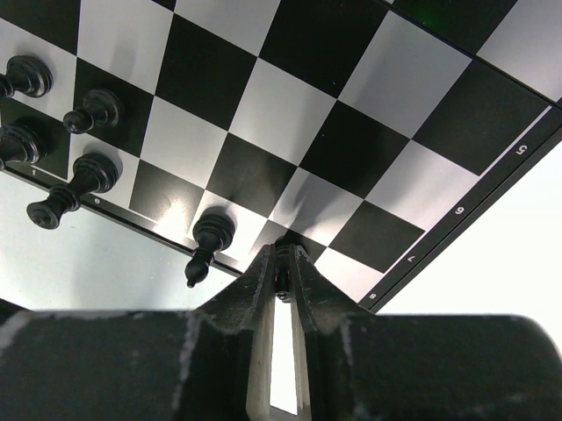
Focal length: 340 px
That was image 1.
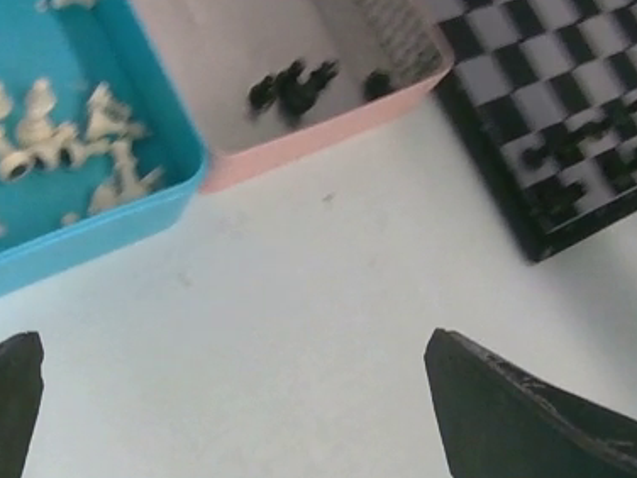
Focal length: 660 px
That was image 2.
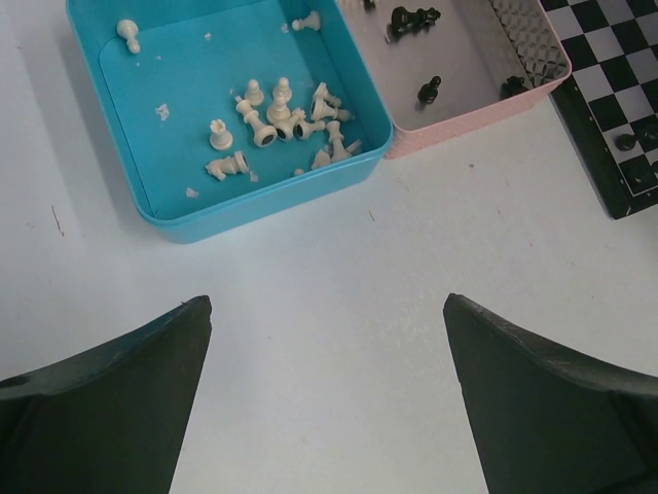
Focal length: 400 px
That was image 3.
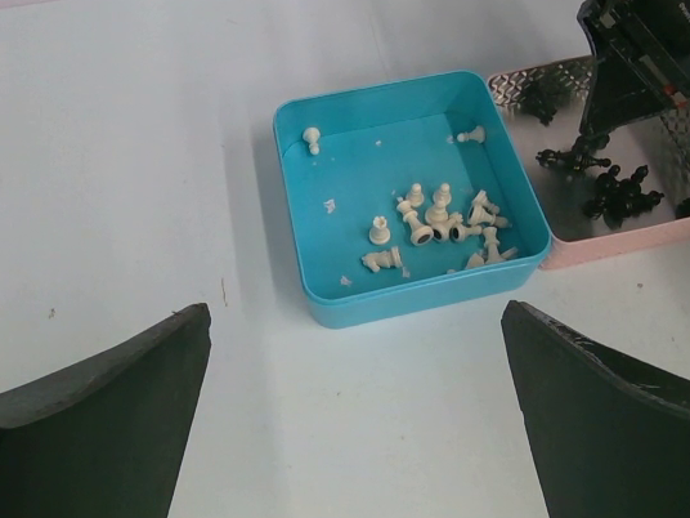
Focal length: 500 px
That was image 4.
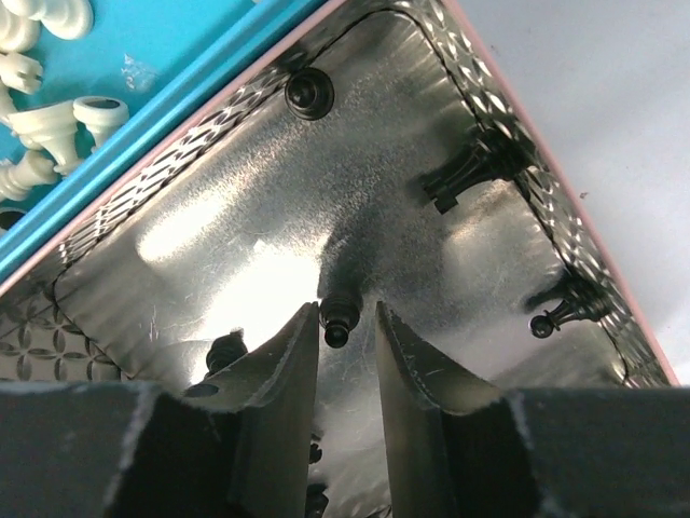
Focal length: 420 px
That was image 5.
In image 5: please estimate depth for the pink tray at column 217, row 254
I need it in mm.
157 mm
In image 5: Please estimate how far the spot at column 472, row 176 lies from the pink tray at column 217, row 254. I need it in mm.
94 mm
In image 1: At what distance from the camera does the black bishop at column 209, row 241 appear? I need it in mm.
158 mm
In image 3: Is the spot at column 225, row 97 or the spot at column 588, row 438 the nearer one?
The spot at column 588, row 438
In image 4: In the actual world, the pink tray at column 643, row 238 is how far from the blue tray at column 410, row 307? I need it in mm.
191 mm
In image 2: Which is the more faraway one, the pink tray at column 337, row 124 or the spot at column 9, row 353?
The pink tray at column 337, row 124
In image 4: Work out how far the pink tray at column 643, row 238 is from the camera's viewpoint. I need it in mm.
382 mm
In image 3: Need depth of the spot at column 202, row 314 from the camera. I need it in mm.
138 mm
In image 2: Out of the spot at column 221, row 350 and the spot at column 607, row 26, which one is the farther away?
The spot at column 607, row 26
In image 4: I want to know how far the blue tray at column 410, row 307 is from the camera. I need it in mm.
382 mm
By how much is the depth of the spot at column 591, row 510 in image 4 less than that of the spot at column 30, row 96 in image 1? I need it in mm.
48 mm
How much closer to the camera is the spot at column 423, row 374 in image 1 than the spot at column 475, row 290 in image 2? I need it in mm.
396 mm
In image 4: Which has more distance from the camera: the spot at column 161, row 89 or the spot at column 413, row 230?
The spot at column 161, row 89
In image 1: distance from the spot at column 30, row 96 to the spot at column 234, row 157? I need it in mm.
89 mm
